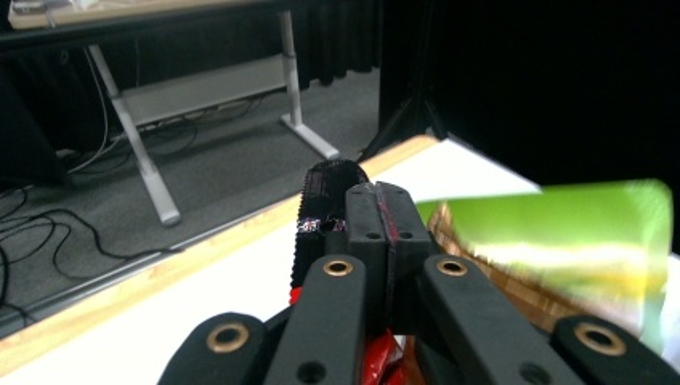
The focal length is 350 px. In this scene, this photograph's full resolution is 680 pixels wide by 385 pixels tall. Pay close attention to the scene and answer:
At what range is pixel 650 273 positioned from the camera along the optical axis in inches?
6.92

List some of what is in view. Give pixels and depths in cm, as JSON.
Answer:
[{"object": "bag", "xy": [574, 235], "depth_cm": 18.5}]

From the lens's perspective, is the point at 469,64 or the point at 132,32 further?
the point at 469,64

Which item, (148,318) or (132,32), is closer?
(148,318)

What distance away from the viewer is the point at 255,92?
1695 mm

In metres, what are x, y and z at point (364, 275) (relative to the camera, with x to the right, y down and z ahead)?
(0.005, 0.016, 0.069)

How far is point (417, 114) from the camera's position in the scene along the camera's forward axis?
4.790 feet

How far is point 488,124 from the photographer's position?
116.7 cm

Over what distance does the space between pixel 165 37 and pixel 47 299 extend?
1154 mm

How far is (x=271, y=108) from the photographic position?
2065 mm

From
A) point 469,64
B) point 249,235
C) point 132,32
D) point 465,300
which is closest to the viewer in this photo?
point 465,300

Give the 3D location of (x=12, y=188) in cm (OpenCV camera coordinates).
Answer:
(-143.8, -2.0, 151.3)

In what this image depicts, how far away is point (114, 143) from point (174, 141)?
271 millimetres

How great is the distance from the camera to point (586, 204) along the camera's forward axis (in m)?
0.181

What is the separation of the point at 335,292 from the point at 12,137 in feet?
5.246

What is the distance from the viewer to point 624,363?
51 mm

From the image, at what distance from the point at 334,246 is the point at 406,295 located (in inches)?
0.84

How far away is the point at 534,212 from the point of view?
0.191 metres
